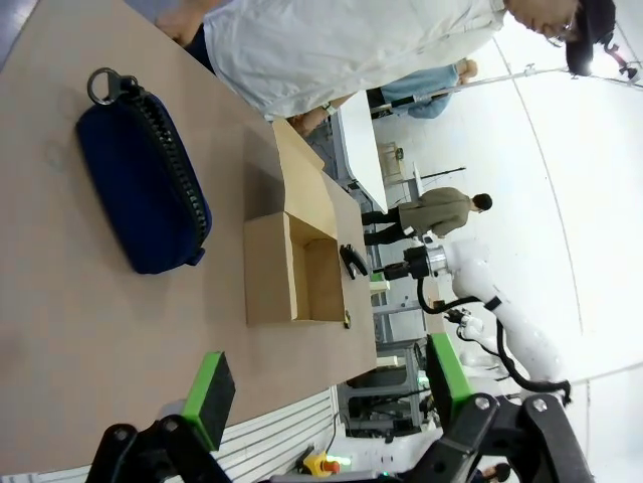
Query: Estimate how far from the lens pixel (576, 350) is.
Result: 3.257 m.
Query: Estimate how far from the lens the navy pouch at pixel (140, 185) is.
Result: 0.349 m.
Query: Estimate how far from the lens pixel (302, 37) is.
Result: 0.683 m.
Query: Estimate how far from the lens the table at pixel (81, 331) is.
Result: 0.308 m.
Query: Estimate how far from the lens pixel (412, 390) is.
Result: 2.398 m.
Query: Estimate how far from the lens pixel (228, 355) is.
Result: 0.523 m.
